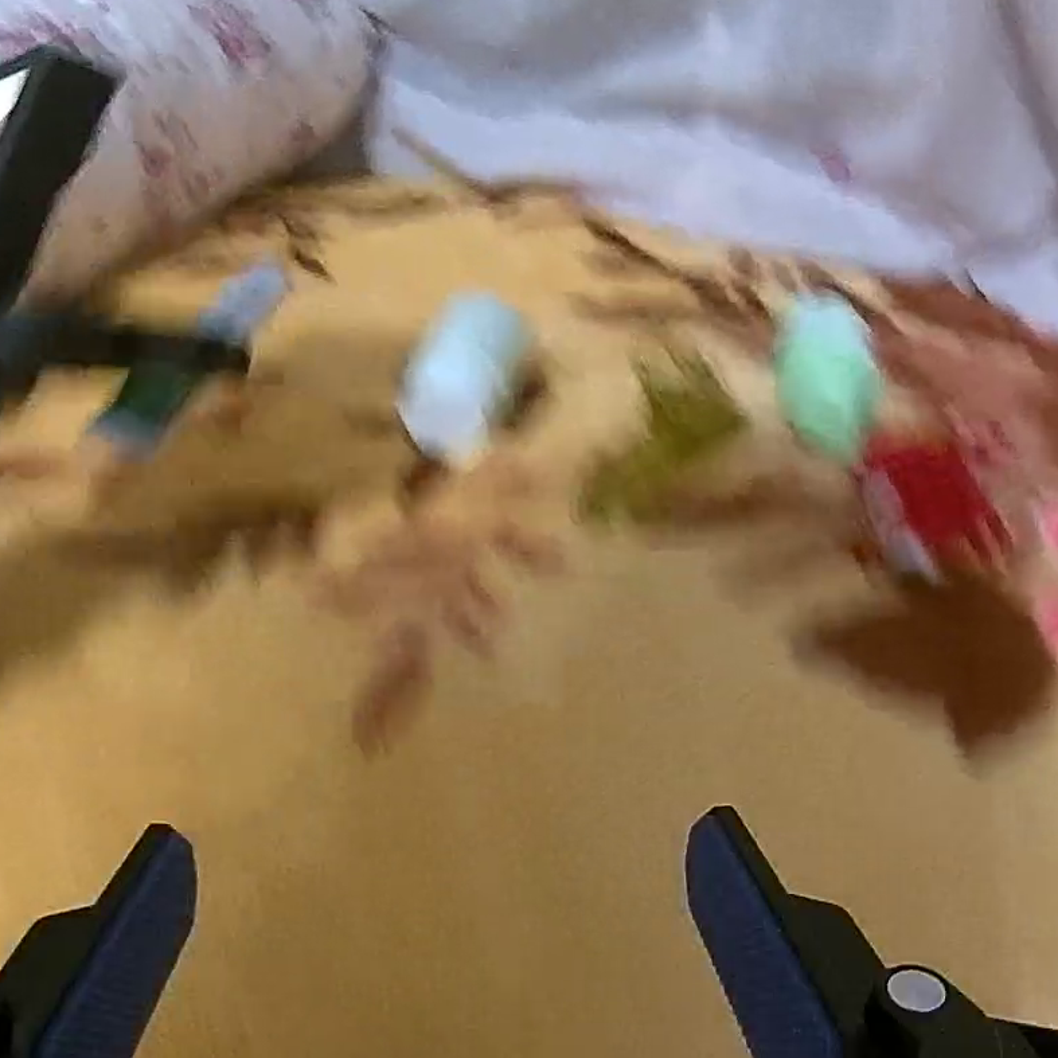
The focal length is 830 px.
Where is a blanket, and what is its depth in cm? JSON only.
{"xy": [463, 1035], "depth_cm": 15.0}
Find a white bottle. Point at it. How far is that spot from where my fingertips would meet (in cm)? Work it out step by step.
Where the fingertips would meet: pixel (447, 849), depth ≈ 12.9 cm
White bottle: pixel (463, 377), depth ≈ 32.1 cm
Ahead = object depth − fingertip depth = 32.1 − 12.9 = 19.2 cm
Right of the fingertips ≈ 0.8 cm
Down from the fingertips ≈ -13.4 cm
Total distance = √(ahead² + right² + down²) = √(19.2² + 0.8² + (-13.4)²) = 23.4 cm
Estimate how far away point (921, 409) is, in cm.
35.2
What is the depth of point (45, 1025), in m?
0.07
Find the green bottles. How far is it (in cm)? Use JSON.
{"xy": [826, 370], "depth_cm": 31.3}
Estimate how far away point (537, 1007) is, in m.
0.16
